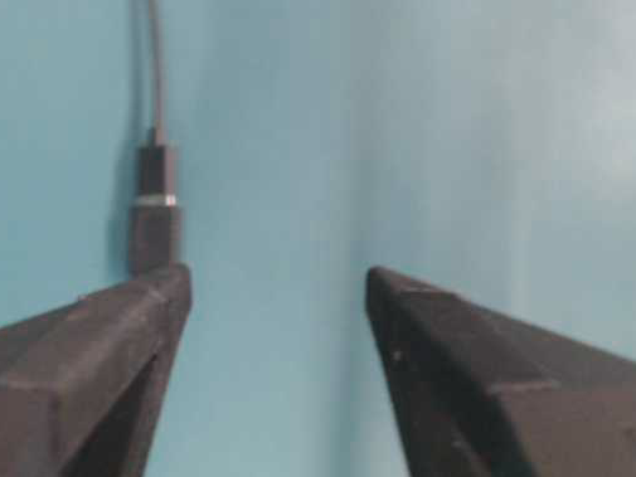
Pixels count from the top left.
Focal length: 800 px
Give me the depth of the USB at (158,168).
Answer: Approx. 29 cm
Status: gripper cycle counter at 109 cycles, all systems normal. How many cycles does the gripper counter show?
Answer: The gripper counter shows 109 cycles.
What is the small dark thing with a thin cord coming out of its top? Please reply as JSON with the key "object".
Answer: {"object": "USB plug on a cable"}
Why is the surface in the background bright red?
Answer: It isn't red; it's pale blue.
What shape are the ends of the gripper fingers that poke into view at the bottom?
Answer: They are wedge-like, narrowing to blunt, rounded tips.
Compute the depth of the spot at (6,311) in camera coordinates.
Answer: Approx. 28 cm
